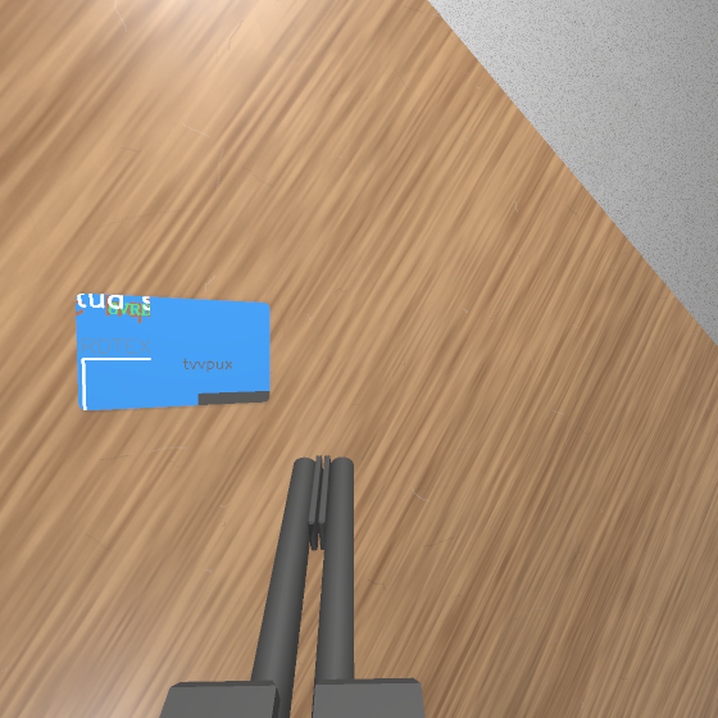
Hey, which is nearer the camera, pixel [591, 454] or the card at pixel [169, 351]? The card at pixel [169, 351]
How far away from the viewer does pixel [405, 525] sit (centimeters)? ~23.0 centimeters
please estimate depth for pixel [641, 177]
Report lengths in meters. ~1.522 meters
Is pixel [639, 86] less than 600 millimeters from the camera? No
